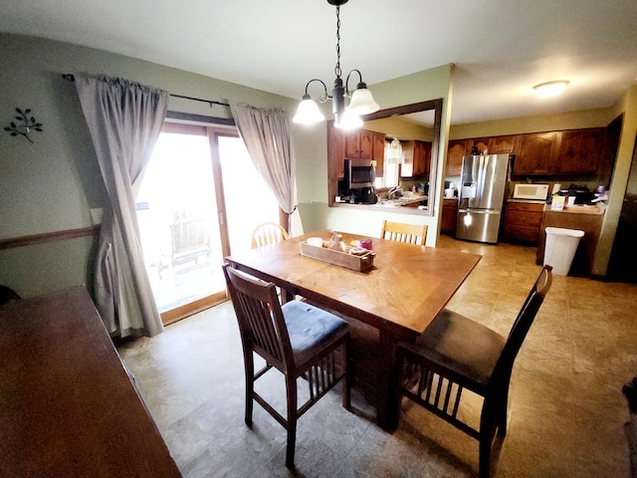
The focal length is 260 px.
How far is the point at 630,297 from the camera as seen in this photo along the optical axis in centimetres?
280

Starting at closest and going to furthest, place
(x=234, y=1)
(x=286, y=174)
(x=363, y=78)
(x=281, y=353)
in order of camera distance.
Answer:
(x=281, y=353) < (x=234, y=1) < (x=363, y=78) < (x=286, y=174)

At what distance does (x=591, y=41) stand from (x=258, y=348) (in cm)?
326

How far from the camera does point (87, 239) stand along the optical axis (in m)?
2.06

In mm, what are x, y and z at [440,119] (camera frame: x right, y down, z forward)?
(1143, -1124, 2396)

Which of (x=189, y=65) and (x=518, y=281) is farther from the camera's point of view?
(x=518, y=281)

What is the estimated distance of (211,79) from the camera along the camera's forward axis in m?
2.53

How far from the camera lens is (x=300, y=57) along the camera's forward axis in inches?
85.3

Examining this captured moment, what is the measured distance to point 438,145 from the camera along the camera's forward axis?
244cm

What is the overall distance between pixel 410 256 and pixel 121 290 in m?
2.36

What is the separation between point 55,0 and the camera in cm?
139

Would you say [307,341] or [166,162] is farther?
[166,162]

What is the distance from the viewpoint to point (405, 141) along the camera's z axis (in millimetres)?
5516

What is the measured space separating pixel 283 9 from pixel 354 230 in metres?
2.39

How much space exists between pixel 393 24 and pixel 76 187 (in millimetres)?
2597

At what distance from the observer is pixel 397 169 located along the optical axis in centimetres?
554

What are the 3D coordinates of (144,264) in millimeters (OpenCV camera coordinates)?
(-1502, 219, 2211)

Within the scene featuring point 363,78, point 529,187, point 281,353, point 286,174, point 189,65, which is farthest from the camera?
point 529,187

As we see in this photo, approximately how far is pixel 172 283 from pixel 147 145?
1465mm

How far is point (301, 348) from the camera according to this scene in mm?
1297

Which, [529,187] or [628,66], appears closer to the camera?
[628,66]

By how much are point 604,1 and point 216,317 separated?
3675 mm

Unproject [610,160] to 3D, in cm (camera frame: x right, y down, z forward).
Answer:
(431, -115, 377)
